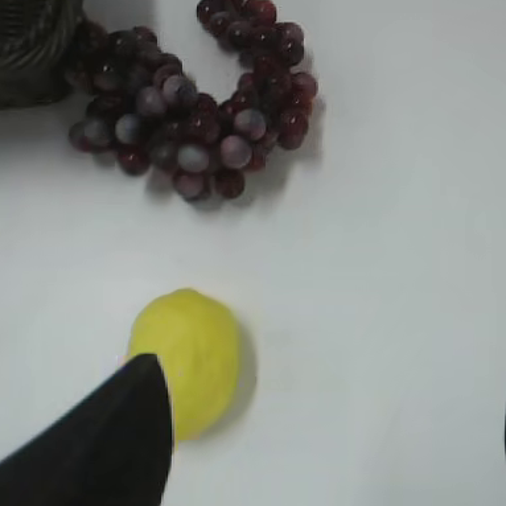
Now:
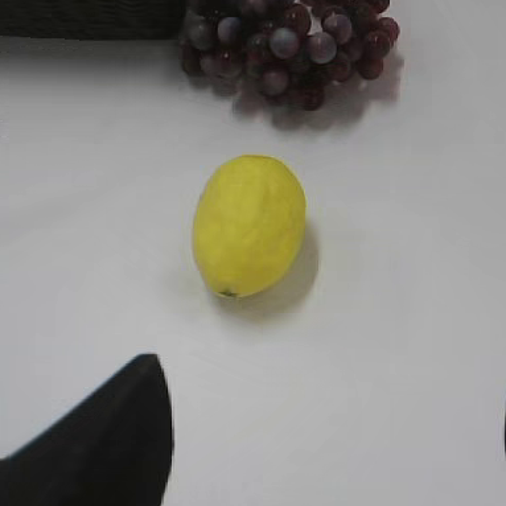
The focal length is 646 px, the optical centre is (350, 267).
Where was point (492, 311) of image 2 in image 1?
[423, 399]
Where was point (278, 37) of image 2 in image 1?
[186, 158]
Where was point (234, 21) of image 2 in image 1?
[133, 123]
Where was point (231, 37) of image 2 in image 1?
[132, 138]
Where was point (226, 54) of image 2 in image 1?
[130, 157]
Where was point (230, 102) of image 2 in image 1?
[141, 181]
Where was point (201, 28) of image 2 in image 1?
[96, 124]
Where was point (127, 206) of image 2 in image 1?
[53, 328]
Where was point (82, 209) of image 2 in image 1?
[7, 338]
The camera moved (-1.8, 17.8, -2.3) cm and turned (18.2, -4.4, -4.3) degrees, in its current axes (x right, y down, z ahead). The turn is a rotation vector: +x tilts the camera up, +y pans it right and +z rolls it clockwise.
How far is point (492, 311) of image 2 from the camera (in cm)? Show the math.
Same point in image 1: (423, 399)
Lens distortion: small
With the camera's turn undone = (423, 399) rotated by (-18.2, 4.4, 4.3) degrees = (467, 648)
Shift in y = 648 - 311 = 337 px
Pixels from centre = 648 - 267 = 381 px
Depth = (focal length * move down - pixels from centre * move ahead) / shift = (646 * 17.8 - 381 * (-2.3)) / 337 = (11498.8 - (-876.3)) / 337 = 12375.1 / 337 = 36.7 cm
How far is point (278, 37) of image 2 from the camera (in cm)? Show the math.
Same point in image 1: (186, 158)
Lens distortion: small
With the camera's turn undone = (186, 158) rotated by (-18.2, 4.4, 4.3) degrees = (240, 355)
Shift in y = 355 - 37 = 318 px
Pixels from centre = 355 - 267 = 88 px
Depth = (focal length * move down - pixels from centre * move ahead) / shift = (646 * 17.8 - 88 * (-2.3)) / 318 = (11498.8 - (-202.4)) / 318 = 11701.2 / 318 = 36.8 cm
